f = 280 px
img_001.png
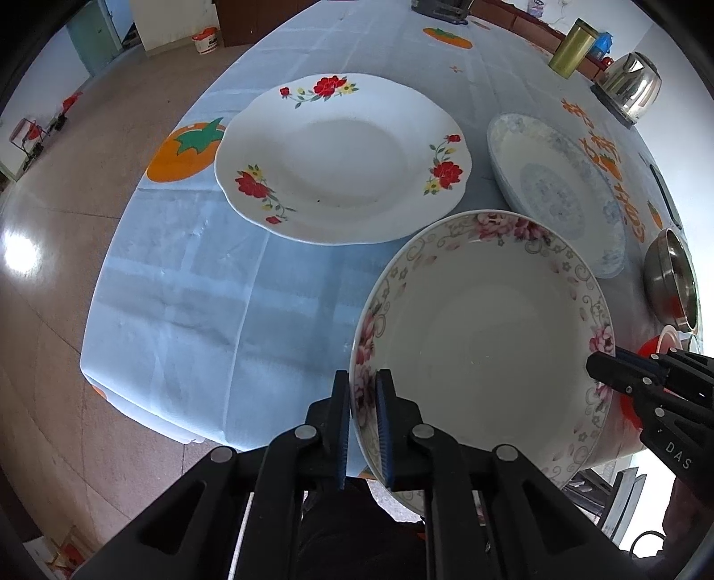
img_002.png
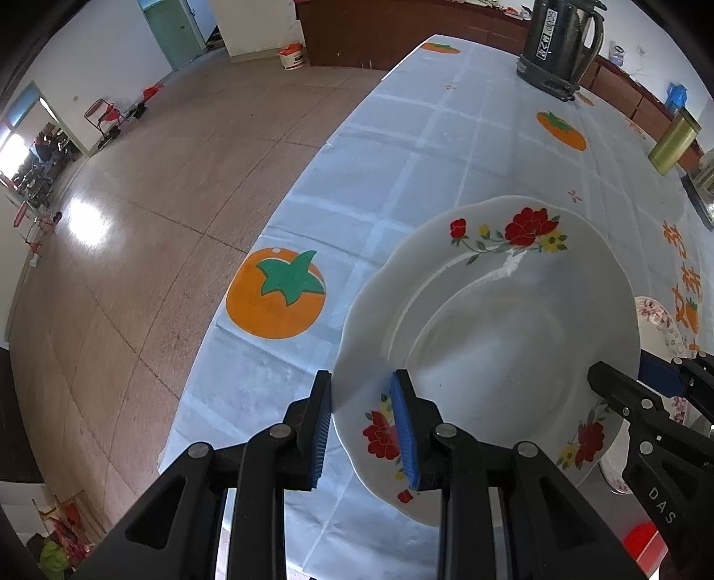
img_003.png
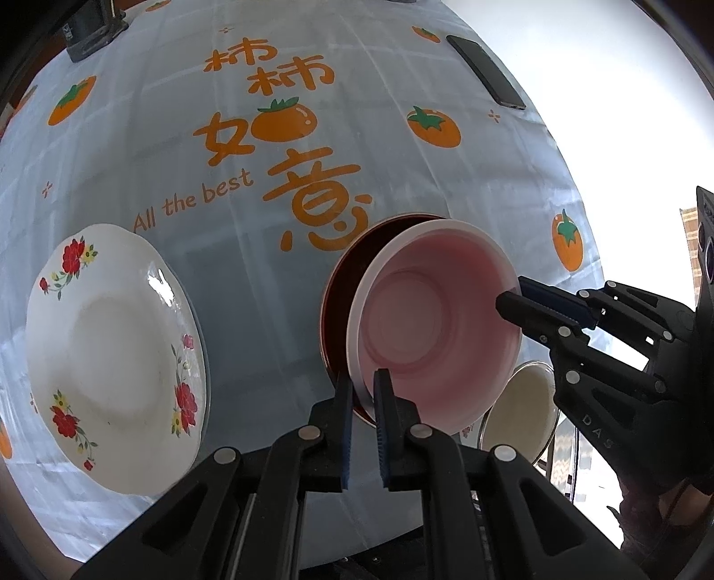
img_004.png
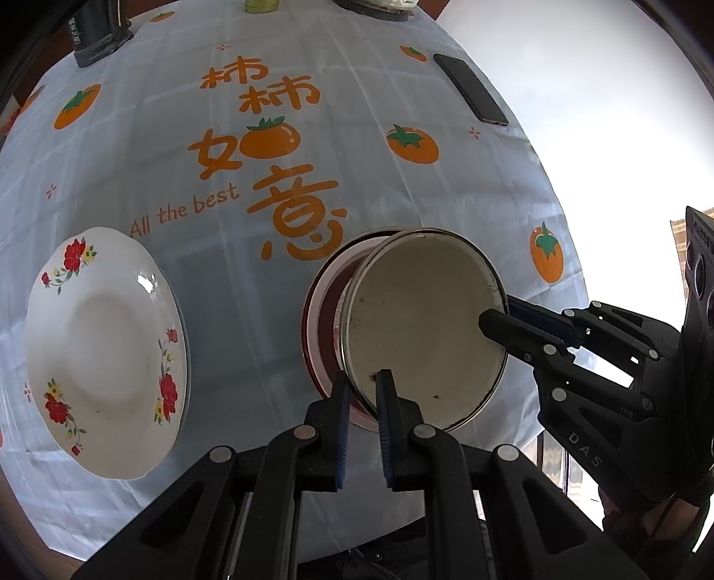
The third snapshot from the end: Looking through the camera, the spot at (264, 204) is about 52.2 inches away.
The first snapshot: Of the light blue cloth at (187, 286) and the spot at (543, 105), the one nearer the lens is the light blue cloth at (187, 286).
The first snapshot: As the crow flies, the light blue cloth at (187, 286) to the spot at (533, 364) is 9.1 inches.
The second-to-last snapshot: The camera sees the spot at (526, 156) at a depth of 10.5 inches.
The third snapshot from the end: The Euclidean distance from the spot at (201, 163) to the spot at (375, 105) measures 74.3 inches.
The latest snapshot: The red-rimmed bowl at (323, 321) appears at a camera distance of 5.5 inches.
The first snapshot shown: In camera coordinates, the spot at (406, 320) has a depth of 5.5 inches.
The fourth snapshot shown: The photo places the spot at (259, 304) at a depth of 7.6 inches.
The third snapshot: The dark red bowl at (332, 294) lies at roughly 5.3 inches from the camera.
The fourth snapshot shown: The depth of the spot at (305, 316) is 5.5 inches.
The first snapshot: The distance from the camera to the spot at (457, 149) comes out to 6.5 inches.
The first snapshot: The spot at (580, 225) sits 7.5 inches from the camera.
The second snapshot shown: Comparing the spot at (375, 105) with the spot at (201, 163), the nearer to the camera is the spot at (375, 105).
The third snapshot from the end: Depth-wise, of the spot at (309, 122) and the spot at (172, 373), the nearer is the spot at (172, 373).
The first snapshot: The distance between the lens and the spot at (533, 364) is 5.7 inches.
